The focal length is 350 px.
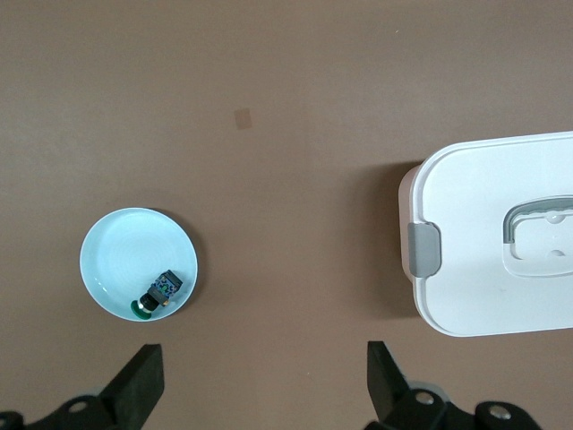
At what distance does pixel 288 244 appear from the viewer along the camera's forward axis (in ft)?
1.838

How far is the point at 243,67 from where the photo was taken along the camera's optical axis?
1.717ft

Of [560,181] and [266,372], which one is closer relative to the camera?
[560,181]

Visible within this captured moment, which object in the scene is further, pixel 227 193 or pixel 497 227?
pixel 227 193

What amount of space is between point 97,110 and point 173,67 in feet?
0.445

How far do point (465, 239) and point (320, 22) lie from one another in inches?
14.64

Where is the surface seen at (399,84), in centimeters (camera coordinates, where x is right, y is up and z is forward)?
(16.9, 20.5, 52.8)

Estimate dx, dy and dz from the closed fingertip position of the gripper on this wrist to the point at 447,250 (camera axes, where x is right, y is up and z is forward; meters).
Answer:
(0.195, 0.025, 0.240)

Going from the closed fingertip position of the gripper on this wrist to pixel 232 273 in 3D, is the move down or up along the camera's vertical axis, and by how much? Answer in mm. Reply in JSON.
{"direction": "down", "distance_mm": 27}

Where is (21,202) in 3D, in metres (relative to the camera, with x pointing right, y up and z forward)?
(-0.427, 0.027, 0.549)

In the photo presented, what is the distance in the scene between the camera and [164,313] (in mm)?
553

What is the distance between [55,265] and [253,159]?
36.9 centimetres

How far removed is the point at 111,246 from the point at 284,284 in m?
0.286

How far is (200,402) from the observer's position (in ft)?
1.962

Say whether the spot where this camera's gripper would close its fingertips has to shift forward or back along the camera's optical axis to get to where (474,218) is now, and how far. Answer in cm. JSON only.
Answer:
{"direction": "forward", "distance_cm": 23.4}

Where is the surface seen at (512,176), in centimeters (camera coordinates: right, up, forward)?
(25.4, 4.8, 39.1)

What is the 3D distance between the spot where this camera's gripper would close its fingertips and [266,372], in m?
0.471

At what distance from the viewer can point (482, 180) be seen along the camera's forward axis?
39.2 centimetres

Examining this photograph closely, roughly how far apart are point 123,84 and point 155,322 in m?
0.383

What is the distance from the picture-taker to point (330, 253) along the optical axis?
563mm

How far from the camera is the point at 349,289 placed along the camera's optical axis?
571 millimetres

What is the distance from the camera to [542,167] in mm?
389

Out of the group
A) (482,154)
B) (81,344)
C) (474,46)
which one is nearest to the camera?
(482,154)

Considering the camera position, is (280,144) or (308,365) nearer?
(280,144)

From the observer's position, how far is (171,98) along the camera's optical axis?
0.529 metres

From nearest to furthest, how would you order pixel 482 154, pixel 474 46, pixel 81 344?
pixel 482 154
pixel 474 46
pixel 81 344

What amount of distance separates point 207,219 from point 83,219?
199 mm
